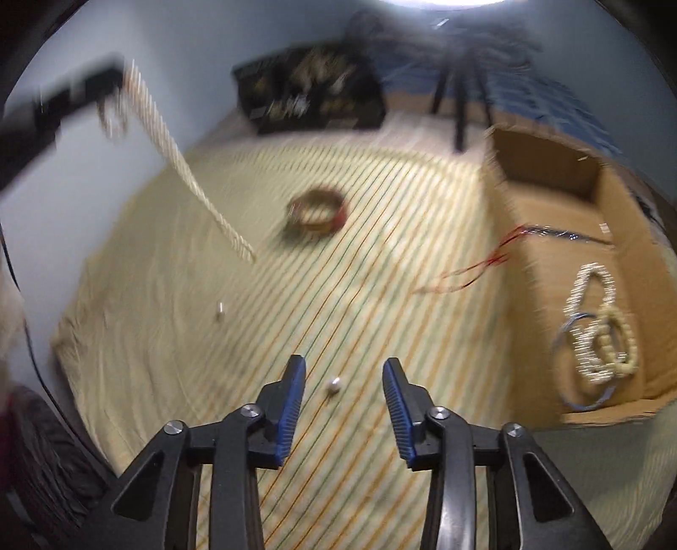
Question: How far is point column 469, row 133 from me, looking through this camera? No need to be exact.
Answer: 30 cm.

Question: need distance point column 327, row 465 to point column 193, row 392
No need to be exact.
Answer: 12 cm.

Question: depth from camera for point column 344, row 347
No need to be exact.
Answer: 18 cm.

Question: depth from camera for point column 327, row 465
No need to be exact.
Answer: 14 cm.

